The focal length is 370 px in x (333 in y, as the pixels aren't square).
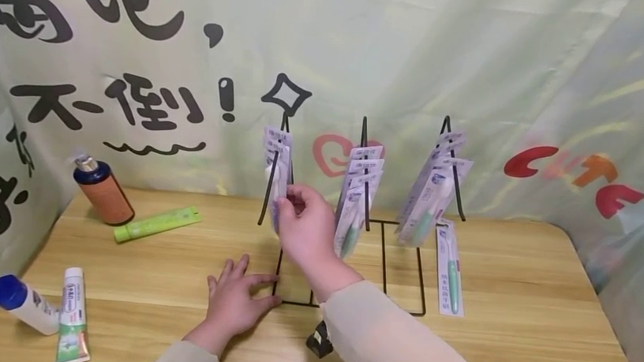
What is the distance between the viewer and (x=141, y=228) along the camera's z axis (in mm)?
665

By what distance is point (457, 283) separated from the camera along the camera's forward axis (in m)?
0.634

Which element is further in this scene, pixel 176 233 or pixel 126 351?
pixel 176 233

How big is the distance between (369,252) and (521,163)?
0.311 meters

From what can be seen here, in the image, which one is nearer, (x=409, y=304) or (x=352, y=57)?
(x=352, y=57)

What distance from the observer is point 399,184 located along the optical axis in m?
0.679

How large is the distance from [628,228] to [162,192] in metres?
0.859

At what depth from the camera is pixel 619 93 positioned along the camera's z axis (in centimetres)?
51.8

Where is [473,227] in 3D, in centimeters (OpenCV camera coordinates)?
(31.1, 10.6, 75.1)

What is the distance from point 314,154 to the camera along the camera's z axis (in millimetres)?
634

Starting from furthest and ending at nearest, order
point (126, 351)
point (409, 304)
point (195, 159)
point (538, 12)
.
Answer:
point (195, 159)
point (409, 304)
point (126, 351)
point (538, 12)

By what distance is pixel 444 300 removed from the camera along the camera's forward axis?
24.08 inches

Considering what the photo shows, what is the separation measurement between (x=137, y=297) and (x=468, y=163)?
0.539 metres

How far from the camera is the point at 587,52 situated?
18.65 inches

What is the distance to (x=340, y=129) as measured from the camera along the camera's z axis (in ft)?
1.950

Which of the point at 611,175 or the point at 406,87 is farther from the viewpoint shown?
the point at 611,175

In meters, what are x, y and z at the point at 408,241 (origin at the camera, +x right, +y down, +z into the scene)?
(0.138, 0.107, 0.582)

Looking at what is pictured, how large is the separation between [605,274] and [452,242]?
268mm

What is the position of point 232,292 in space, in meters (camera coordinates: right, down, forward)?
(-0.134, 0.186, 0.540)

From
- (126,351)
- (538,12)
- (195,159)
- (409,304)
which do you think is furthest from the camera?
(195,159)

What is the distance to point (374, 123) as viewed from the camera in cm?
58.6

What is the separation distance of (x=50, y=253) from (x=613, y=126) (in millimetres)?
935

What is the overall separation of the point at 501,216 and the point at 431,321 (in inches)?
11.99
